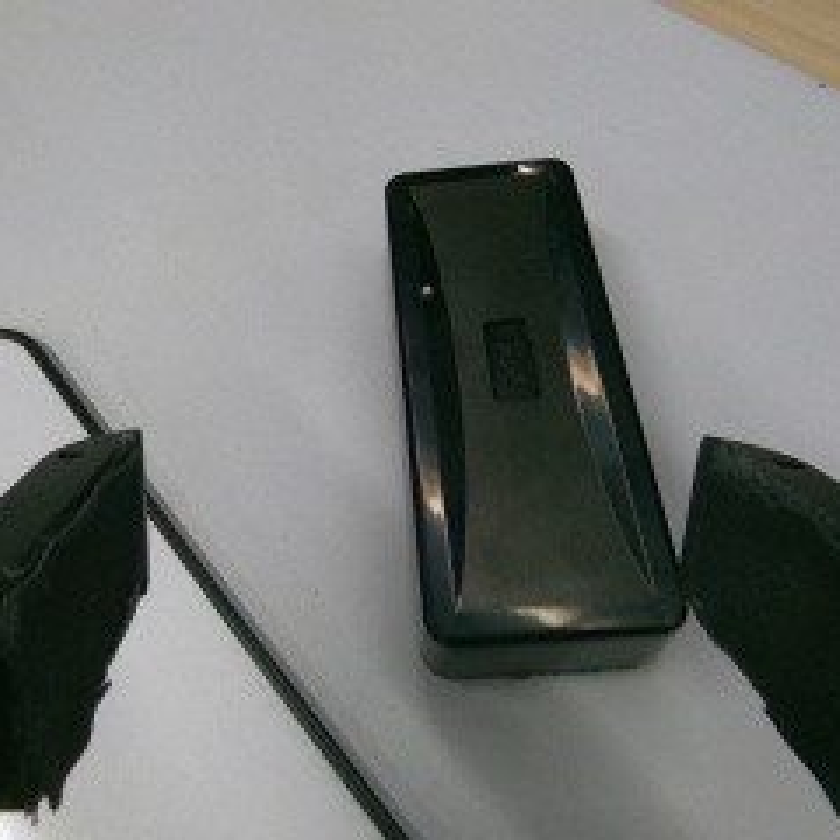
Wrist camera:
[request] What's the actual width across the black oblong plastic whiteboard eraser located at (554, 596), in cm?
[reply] About 4.6cm.
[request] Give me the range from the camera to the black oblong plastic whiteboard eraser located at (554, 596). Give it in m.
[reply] About 0.142m.
